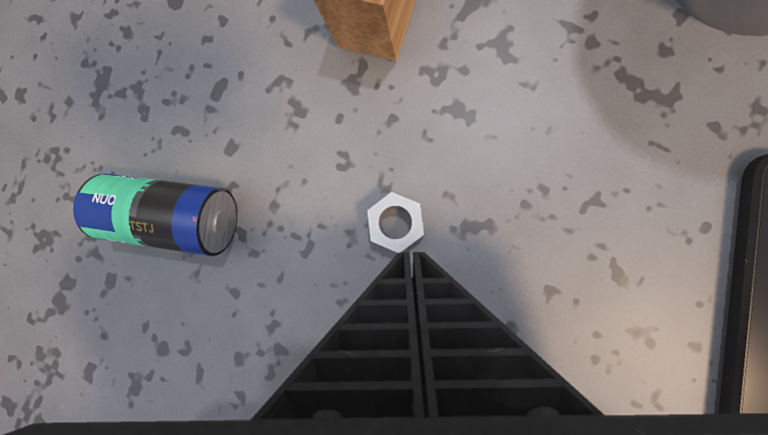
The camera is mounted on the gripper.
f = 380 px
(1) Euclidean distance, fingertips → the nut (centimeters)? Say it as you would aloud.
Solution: Three centimetres
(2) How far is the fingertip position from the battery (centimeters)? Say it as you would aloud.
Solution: Nine centimetres
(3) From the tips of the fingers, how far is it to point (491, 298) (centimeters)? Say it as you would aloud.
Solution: Four centimetres
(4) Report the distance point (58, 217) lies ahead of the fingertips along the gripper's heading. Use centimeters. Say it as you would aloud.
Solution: Five centimetres
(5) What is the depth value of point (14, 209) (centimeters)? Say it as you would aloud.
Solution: Seventeen centimetres
